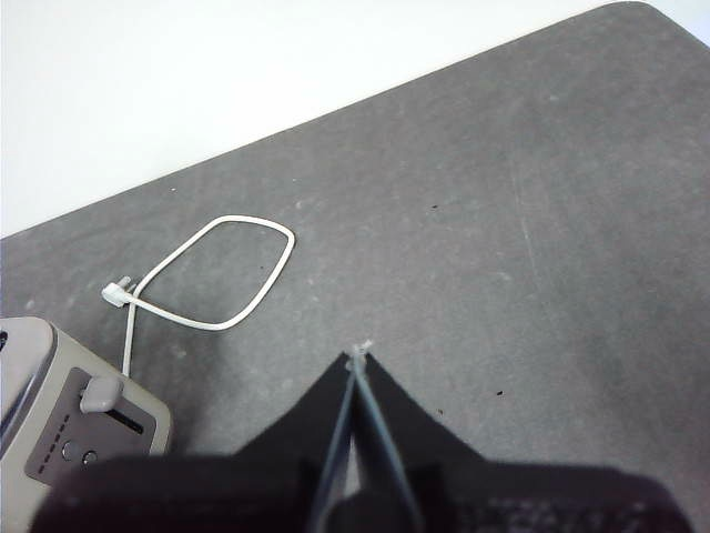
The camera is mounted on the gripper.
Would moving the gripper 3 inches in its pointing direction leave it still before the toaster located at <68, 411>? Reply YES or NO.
YES
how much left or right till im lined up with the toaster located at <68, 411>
left: 8.5 inches
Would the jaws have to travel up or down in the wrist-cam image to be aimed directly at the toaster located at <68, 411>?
down
